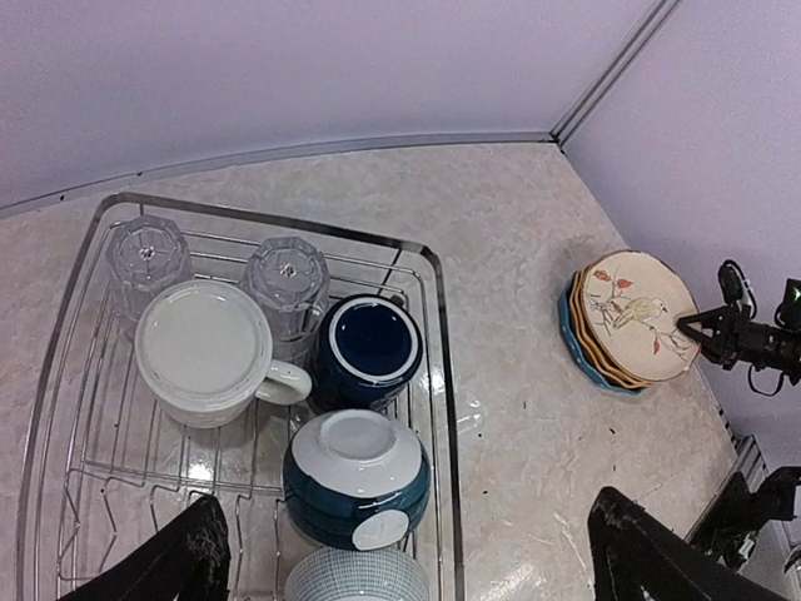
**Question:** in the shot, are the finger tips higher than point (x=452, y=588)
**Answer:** yes

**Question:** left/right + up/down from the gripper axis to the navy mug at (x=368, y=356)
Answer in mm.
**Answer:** left 25 millimeters; down 93 millimeters

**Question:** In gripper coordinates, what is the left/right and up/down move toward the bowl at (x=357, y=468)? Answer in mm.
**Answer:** left 29 millimeters; down 130 millimeters

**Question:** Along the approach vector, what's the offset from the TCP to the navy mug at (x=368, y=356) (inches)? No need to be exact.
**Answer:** about 8 inches

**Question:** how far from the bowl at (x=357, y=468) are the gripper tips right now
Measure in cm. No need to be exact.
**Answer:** about 19 centimeters

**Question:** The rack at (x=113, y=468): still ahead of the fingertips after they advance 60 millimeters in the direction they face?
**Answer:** yes

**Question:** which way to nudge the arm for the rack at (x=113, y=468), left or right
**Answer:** left

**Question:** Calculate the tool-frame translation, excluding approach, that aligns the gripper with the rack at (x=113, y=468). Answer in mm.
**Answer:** left 251 millimeters; down 179 millimeters

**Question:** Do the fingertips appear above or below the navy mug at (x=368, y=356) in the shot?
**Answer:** below

